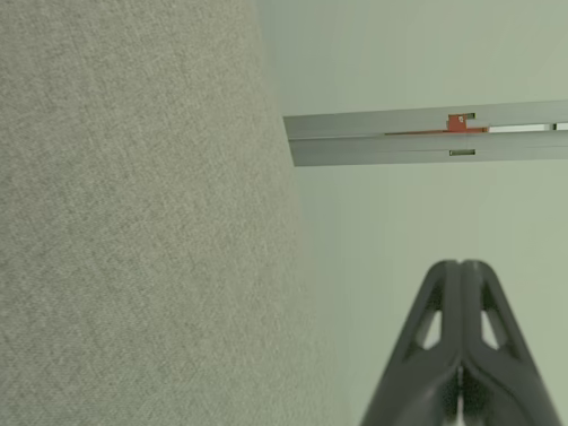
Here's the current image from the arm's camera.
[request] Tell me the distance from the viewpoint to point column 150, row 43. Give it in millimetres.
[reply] 273 mm
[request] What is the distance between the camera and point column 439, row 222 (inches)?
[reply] 30.5 in
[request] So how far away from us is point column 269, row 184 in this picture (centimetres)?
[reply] 39.5 cm
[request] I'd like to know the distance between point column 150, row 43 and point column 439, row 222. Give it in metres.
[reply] 0.579 m
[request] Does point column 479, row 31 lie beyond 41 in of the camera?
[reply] No
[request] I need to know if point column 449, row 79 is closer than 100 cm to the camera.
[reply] Yes
